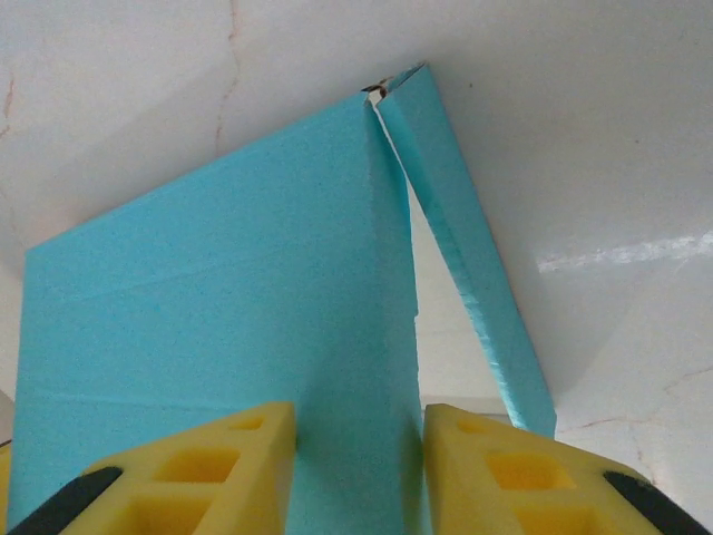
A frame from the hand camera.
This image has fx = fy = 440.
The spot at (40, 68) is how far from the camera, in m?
Around 0.17 metres.
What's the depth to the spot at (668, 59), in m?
Around 0.09 metres.
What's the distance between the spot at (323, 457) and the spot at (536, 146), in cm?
Around 9 centimetres.
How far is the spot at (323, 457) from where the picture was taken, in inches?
Around 3 inches.
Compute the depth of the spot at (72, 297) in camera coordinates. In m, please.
Around 0.17 metres.
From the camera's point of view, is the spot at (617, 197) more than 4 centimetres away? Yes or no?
Yes.
